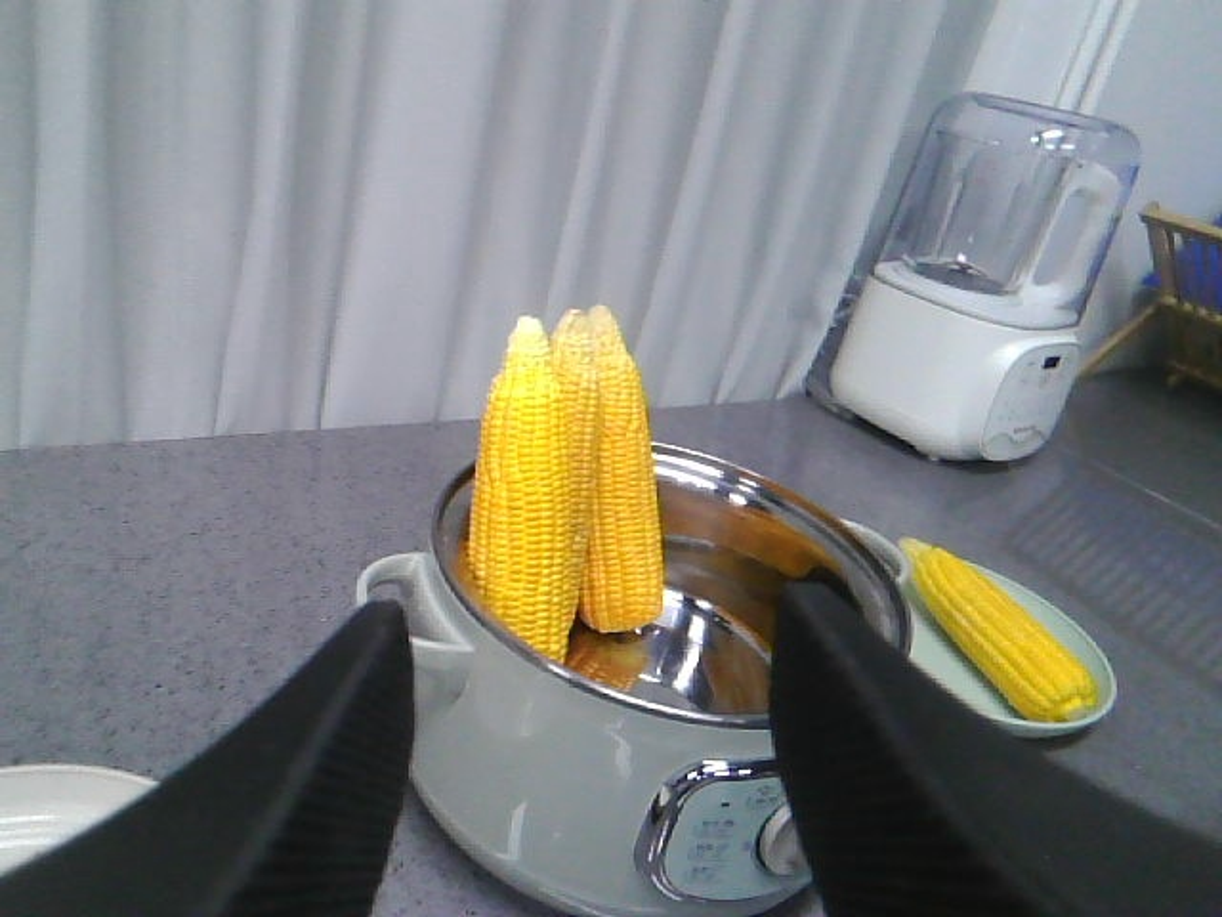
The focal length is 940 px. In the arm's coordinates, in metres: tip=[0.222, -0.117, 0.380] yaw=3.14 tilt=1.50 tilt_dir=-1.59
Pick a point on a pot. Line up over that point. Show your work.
Pot: at (608, 782)
Going straight down, the gripper lands: below the picture
Error right in the picture ≈ 0.058 m
Error up in the picture ≈ 0.185 m
Picture right, in the arm's axes = (cos(yaw), sin(yaw)) = (cos(3.14), sin(3.14)) = (-1.000, 0.002)
Picture up, in the arm's axes = (-sin(yaw), cos(yaw)) = (-0.002, -1.000)
Move = error right · picture right + error up · picture up = 0.058 · (-1.000, 0.002) + 0.185 · (-0.002, -1.000) = (-0.058, -0.185) m
Target = tip + move = (0.222, -0.117) + (-0.058, -0.185) = (0.164, -0.302) m
Length of the move = √((-0.058)² + (-0.185)²) = 0.194 m
Lined up already (within 0.02 m)? 0.194 ≥ 0.02, so no
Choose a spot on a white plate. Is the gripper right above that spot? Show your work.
White plate: at (48, 801)
Going straight down, the gripper lands: below the picture
Error right in the picture ≈ -0.169 m
Error up in the picture ≈ 0.206 m
Picture right, in the arm's axes = (cos(yaw), sin(yaw)) = (cos(3.14), sin(3.14)) = (-1.000, 0.002)
Picture up, in the arm's axes = (-sin(yaw), cos(yaw)) = (-0.002, -1.000)
Move = error right · picture right + error up · picture up = -0.169 · (-1.000, 0.002) + 0.206 · (-0.002, -1.000) = (0.169, -0.206) m
Target = tip + move = (0.222, -0.117) + (0.169, -0.206) = (0.391, -0.323) m
Length of the move = √(0.169² + (-0.206)²) = 0.266 m
Lined up (within 0.02 m)? 0.266 ≥ 0.02, so no
